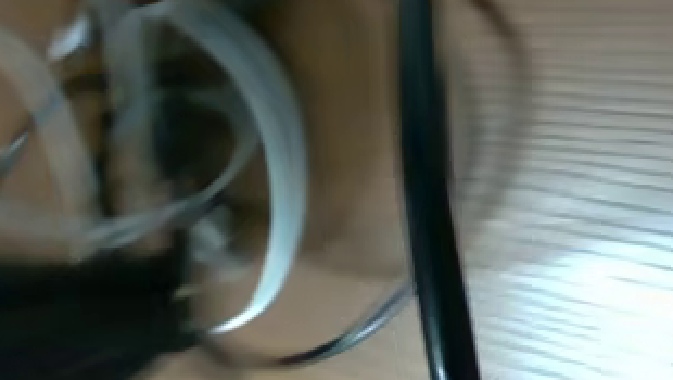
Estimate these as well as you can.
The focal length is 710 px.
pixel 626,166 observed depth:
7 inches
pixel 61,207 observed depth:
13 inches
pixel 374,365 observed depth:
10 inches
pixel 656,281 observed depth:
7 inches
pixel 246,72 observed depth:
9 inches
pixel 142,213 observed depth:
11 inches
